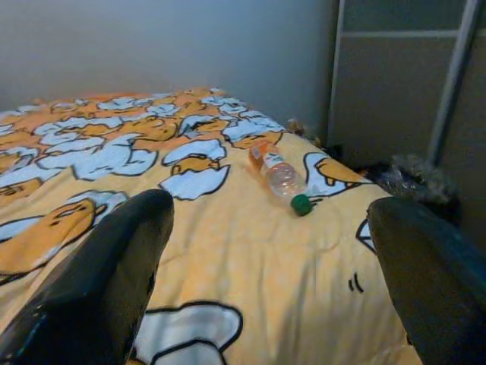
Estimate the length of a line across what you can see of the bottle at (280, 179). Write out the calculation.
Real span: about 5.0 cm
Edges: (270, 188), (293, 169)
Span in pixels = sqrt((293 - 270)^2 + (188 - 169)^2) = 30 px
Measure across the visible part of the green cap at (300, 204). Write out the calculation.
Real span: about 3.0 cm
Edges: (296, 195), (305, 214)
Span in pixels = sqrt((305 - 296)^2 + (214 - 195)^2) = 21 px
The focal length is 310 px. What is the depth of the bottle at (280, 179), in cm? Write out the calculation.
Depth = focal length * real span / span in pixels = 310 * 5.0 / 30 = 51.7 cm
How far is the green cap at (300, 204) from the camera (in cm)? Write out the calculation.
Depth = focal length * real span / span in pixels = 310 * 3.0 / 21 = 44.3 cm
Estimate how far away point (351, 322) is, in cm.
37.8
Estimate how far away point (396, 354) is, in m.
0.416
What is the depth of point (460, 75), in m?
1.014
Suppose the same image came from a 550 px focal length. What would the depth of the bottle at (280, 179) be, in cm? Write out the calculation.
Depth = focal length * real span / span in pixels = 550 * 5.0 / 30 = 91.7 cm
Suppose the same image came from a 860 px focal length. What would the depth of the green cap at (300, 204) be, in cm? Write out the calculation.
Depth = focal length * real span / span in pixels = 860 * 3.0 / 21 = 122.9 cm
